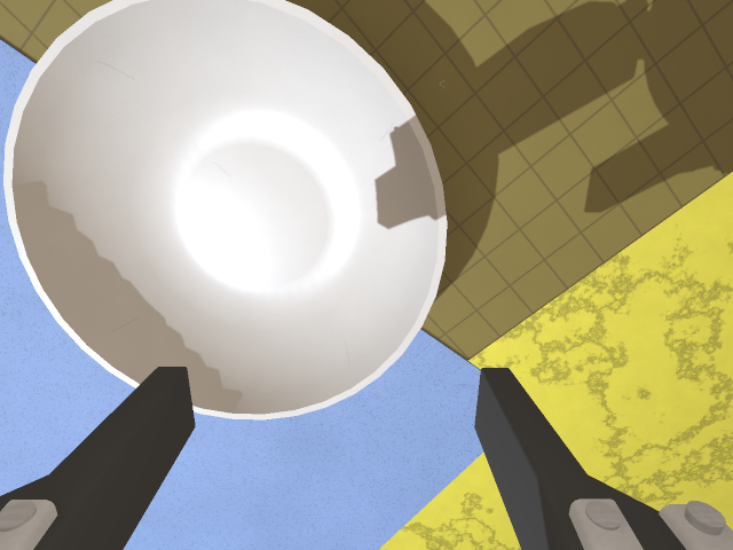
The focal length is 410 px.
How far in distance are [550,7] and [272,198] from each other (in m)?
0.132

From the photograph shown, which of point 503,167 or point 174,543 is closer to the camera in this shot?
point 503,167

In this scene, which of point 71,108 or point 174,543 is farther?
point 174,543

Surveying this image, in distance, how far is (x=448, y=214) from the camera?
7.23 inches

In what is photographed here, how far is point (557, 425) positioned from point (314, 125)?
4.831 feet

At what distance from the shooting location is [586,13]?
155mm

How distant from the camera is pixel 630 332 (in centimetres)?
123.2

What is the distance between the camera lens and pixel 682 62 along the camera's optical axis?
15.9 cm

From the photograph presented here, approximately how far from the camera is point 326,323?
18.9 centimetres

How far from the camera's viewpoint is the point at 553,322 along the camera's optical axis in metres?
1.229

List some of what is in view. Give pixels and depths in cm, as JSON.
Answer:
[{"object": "bowl", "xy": [226, 202], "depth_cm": 18.0}]

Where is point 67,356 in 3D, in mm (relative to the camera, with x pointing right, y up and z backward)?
(-156, -43, -215)

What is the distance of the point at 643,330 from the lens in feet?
4.028

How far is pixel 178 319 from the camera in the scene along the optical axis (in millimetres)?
189

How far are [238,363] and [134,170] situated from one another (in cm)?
9.4

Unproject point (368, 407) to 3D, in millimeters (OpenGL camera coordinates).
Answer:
(1, -71, -219)

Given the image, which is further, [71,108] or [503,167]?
[503,167]

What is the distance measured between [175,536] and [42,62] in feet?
0.870
